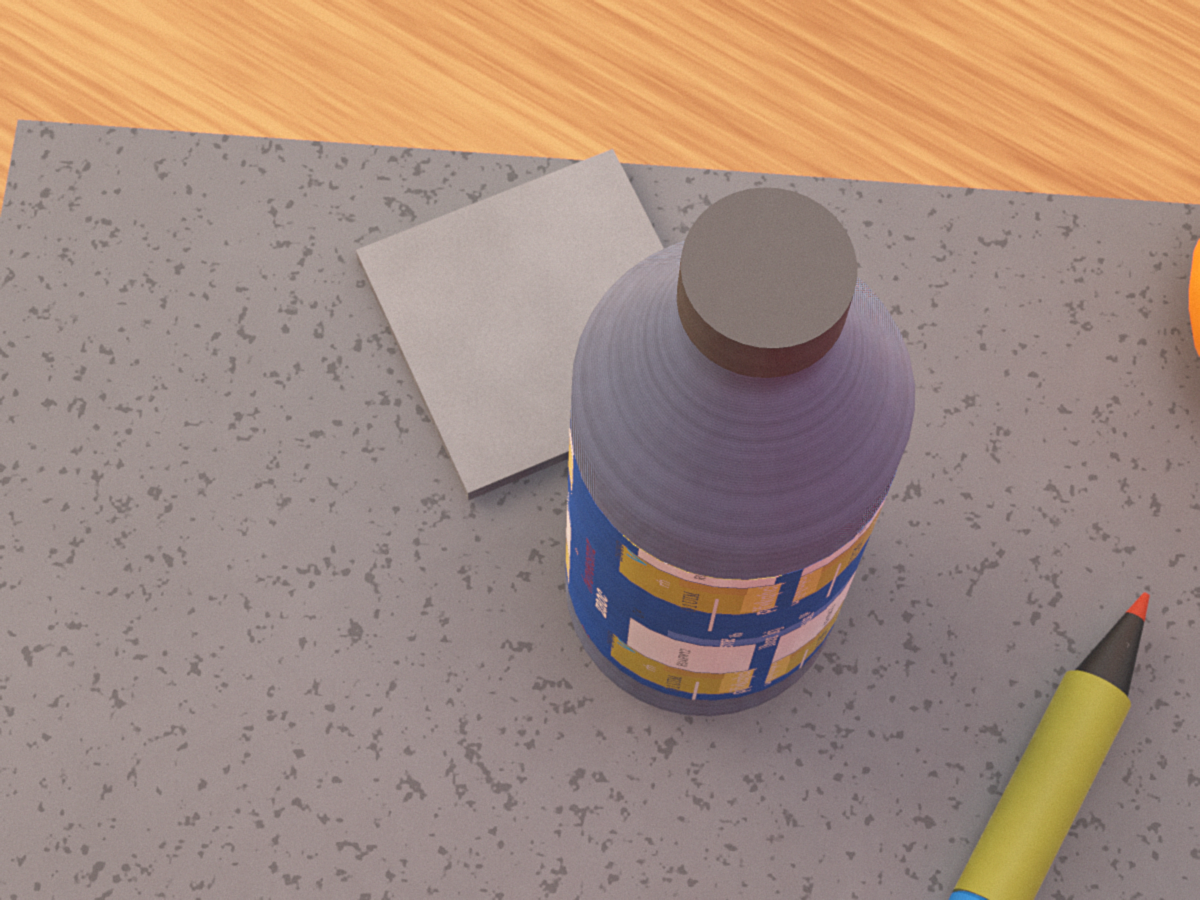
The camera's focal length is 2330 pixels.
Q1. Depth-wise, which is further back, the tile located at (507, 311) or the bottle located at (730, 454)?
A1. The tile is further away.

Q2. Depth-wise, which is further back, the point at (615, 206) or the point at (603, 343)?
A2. The point at (615, 206) is further away.

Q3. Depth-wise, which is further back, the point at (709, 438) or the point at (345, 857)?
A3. The point at (345, 857) is further away.

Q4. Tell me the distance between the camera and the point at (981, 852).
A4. It's about 20.7 inches away.

